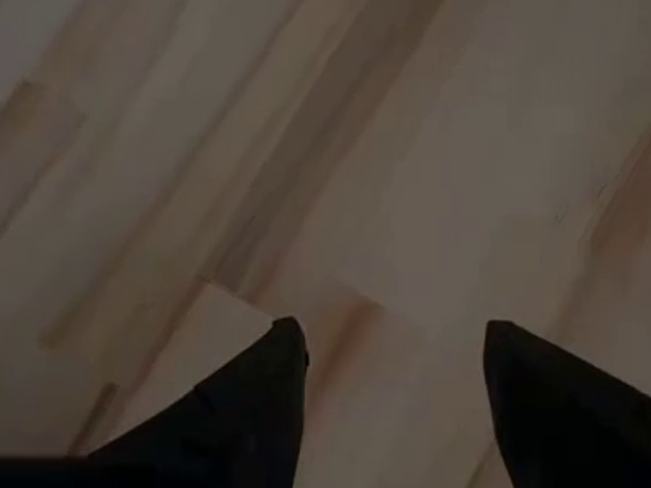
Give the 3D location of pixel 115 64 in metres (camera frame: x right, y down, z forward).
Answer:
(-0.080, -0.068, 0.215)

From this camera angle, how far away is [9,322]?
20.5 centimetres

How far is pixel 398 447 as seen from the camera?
0.221 meters

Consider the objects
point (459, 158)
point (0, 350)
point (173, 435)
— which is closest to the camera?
point (173, 435)

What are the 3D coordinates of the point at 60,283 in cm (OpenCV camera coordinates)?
(-9.7, 1.5, 20.8)

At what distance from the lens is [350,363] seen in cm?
22.1

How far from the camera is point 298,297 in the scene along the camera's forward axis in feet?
0.719

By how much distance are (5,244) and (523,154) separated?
20.7 cm

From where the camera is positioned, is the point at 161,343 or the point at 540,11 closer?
the point at 161,343

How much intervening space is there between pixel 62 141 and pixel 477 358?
0.601 ft

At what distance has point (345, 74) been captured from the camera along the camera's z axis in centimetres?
22.7

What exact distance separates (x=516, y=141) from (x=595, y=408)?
7.31 inches

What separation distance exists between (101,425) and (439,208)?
155mm

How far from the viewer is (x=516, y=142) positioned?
0.235 m

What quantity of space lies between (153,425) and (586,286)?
21.7 cm

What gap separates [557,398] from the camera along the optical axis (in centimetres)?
7.5

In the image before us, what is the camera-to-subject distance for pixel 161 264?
8.39 inches

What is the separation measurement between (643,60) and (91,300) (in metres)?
0.257

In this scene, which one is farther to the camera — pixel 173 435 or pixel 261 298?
pixel 261 298

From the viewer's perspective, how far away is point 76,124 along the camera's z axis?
21.2 centimetres

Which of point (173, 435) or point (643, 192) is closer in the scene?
point (173, 435)

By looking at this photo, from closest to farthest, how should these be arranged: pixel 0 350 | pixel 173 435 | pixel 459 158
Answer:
pixel 173 435, pixel 0 350, pixel 459 158

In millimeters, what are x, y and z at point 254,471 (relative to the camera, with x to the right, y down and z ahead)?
(-9, 28, 67)
